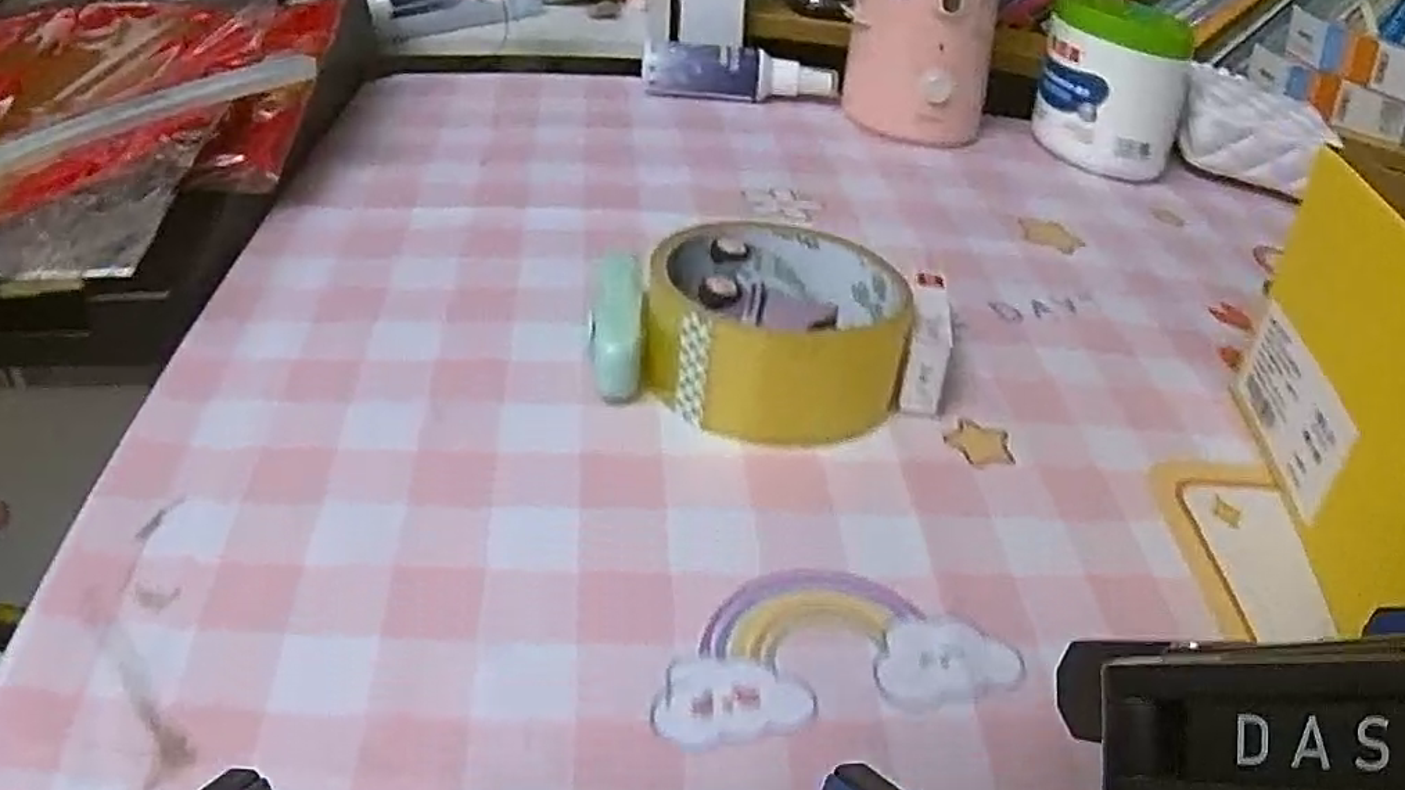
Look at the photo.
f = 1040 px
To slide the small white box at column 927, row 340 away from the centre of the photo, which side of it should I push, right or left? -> left
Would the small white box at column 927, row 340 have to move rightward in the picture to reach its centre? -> no
